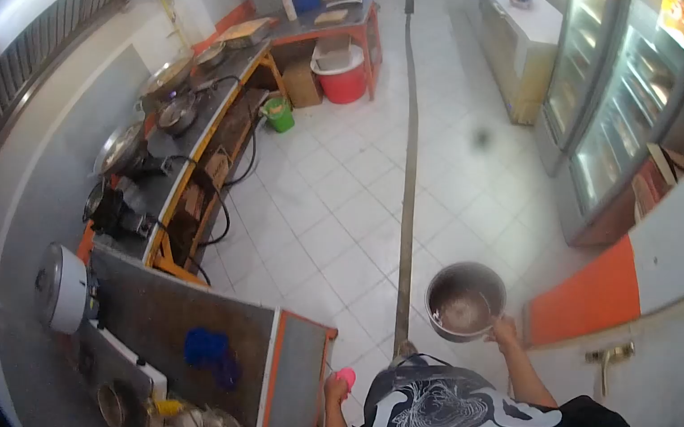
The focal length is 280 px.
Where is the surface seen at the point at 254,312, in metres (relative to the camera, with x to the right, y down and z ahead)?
(-0.307, 0.348, 0.889)

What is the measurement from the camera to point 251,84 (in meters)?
2.67

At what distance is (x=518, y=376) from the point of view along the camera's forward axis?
0.43m

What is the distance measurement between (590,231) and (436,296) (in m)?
1.24

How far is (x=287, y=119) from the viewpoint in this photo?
8.214 feet

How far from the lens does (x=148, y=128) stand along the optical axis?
1511 mm

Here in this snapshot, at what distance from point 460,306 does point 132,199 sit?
168.1 centimetres

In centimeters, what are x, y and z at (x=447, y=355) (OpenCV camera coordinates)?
(57.0, 81.0, 131.9)

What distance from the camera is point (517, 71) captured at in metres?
1.66

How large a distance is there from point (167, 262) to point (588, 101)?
266.4 centimetres

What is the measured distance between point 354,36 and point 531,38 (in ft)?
4.85

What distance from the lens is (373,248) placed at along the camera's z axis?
5.723ft

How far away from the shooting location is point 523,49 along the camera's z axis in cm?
146.4

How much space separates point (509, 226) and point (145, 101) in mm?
2803

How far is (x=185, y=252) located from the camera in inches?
67.55

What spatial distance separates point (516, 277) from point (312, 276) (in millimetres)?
1327

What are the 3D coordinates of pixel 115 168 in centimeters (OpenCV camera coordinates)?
(-153.0, -25.5, 136.5)

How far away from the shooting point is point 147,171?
54.27 inches
